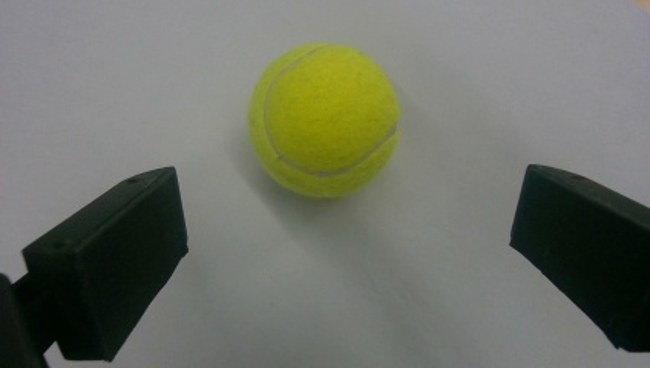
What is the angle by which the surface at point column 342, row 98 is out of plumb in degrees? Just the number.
75
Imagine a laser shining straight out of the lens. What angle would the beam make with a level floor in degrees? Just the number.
72
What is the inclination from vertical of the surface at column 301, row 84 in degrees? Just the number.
75
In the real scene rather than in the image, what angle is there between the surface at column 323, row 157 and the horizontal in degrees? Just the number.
50
